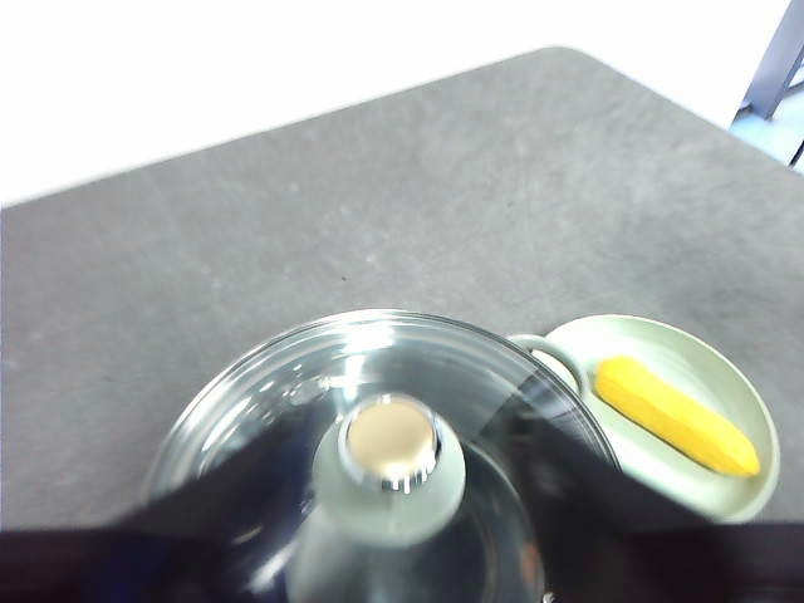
TCP lateral offset to the yellow corn seen at (648, 401): right: 8 inches
jaw tips to the yellow corn seen at (648, 401) forward along the tool axis: 11 inches
